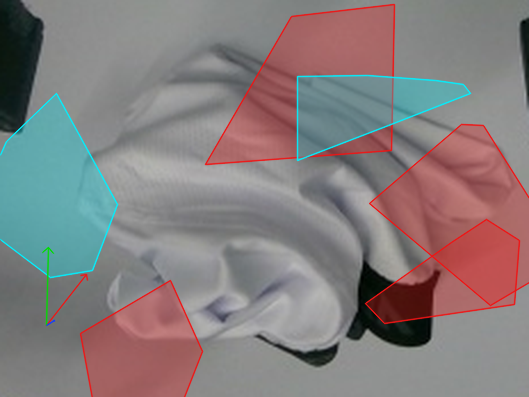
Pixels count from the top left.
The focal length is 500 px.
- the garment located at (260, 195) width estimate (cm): 17.5
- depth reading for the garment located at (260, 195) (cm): 21.6
